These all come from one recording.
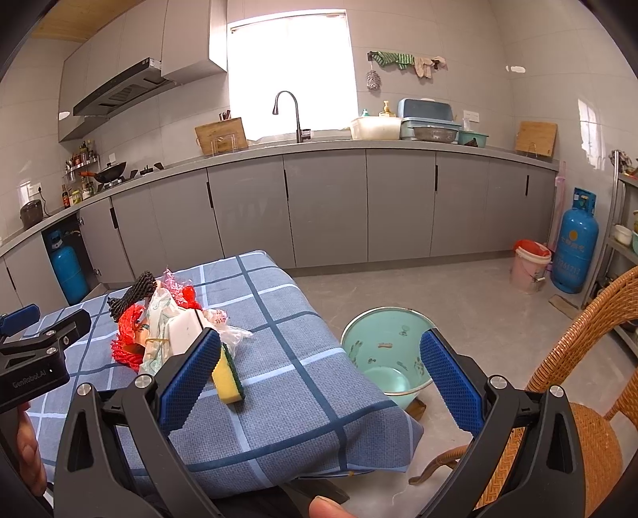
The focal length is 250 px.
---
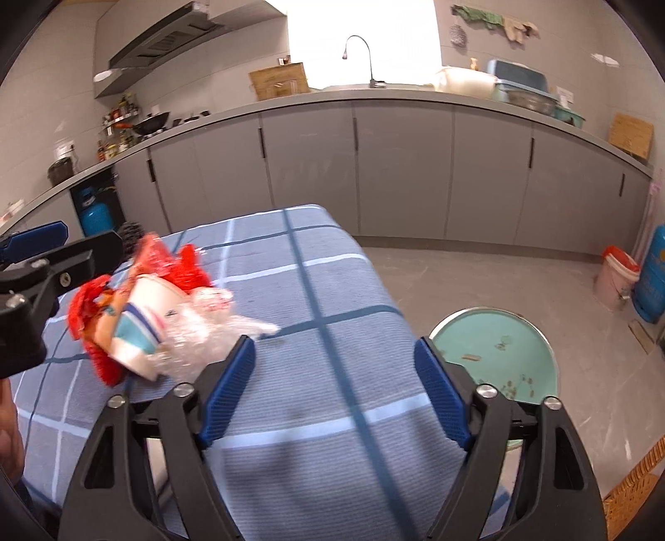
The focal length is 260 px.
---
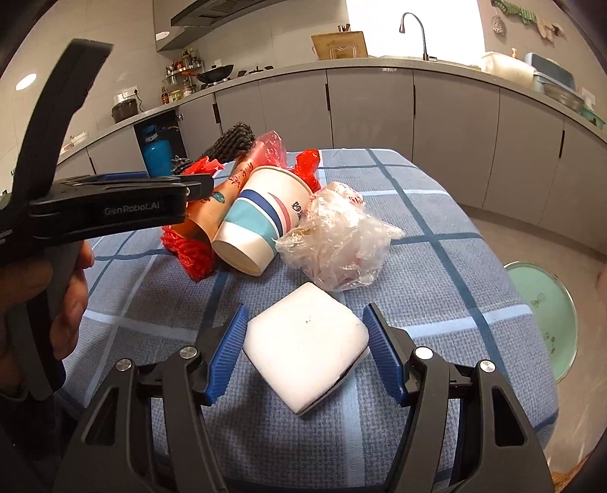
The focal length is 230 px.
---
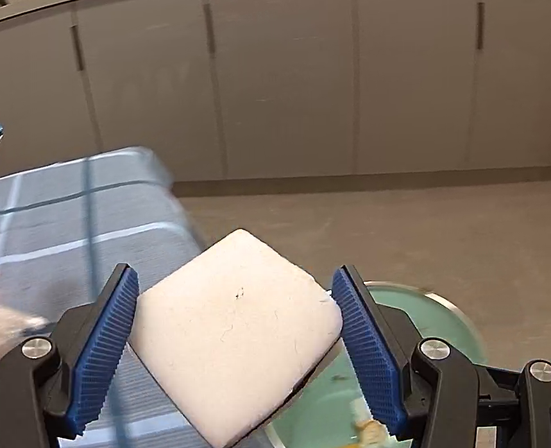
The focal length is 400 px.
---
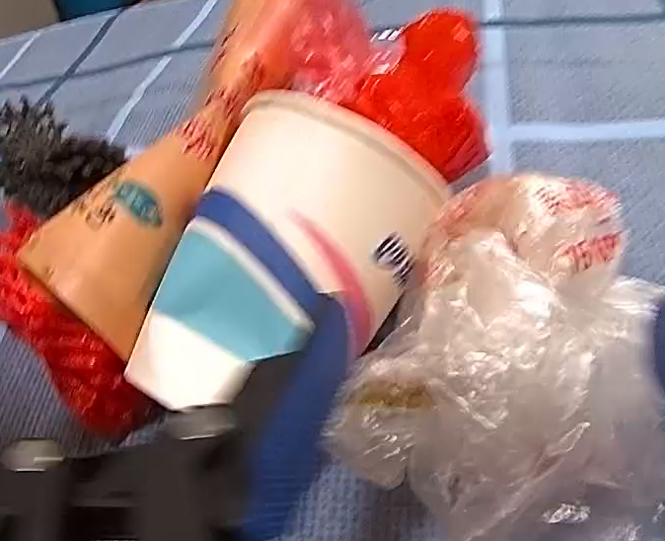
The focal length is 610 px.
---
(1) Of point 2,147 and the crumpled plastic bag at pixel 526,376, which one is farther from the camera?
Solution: Point 2,147.
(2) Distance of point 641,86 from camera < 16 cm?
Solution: Nope.
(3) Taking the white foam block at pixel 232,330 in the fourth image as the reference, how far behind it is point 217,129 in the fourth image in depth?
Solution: About 108.5 cm.
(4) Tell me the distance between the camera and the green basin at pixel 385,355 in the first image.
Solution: About 60.6 cm.
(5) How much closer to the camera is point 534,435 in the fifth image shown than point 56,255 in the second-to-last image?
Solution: 22.7 cm.
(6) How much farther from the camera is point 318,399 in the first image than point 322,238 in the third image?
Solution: 10.7 cm.
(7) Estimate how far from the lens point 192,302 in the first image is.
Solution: About 38.5 cm.
